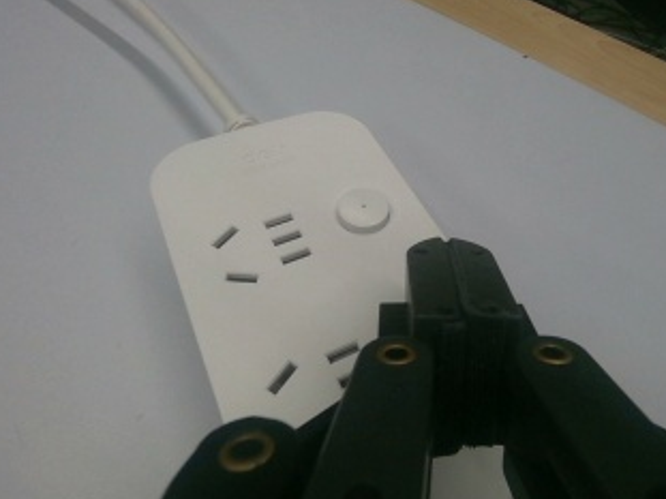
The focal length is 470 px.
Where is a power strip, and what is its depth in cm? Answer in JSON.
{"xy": [292, 213], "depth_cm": 12.5}
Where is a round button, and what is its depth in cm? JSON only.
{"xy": [365, 206], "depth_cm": 12.7}
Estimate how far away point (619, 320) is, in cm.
15.2
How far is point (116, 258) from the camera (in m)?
0.149
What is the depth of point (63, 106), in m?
0.188
